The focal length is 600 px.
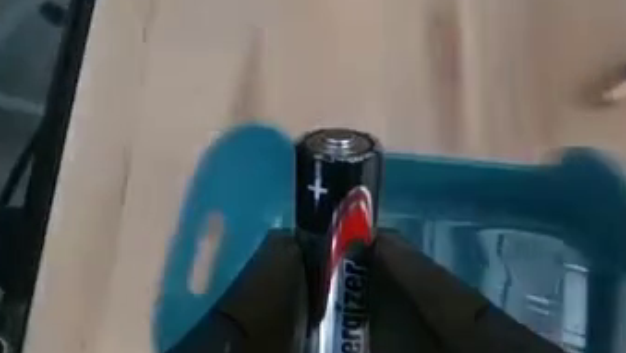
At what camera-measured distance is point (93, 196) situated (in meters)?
0.326

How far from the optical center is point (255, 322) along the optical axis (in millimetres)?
70

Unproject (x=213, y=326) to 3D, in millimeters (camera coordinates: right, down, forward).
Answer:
(-12, 17, 69)

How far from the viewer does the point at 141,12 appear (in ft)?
1.184

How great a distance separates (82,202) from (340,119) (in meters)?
0.154

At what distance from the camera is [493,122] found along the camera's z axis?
25.9 cm

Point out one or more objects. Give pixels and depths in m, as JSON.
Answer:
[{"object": "black-and-silver battery", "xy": [337, 265], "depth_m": 0.100}]

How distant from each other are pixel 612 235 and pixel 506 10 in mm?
122

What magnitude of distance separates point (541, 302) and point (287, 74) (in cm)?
16.0

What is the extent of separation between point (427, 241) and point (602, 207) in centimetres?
7.0

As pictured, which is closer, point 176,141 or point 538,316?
point 538,316

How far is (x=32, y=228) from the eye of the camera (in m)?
0.332

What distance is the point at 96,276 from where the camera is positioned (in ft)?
1.012

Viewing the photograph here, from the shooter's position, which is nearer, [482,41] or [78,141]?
[482,41]

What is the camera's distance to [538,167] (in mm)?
207

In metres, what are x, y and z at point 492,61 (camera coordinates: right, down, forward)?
(0.079, -0.051, 0.268)

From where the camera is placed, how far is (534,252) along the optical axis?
9.03 inches

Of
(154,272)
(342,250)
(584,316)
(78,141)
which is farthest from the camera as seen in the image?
(78,141)
